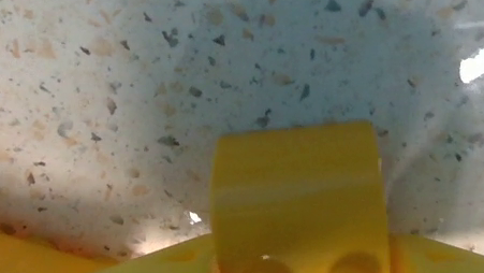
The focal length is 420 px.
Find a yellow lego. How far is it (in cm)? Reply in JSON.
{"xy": [302, 232], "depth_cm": 7.5}
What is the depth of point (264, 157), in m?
0.079
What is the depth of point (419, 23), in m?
0.076
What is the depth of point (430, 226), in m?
0.096
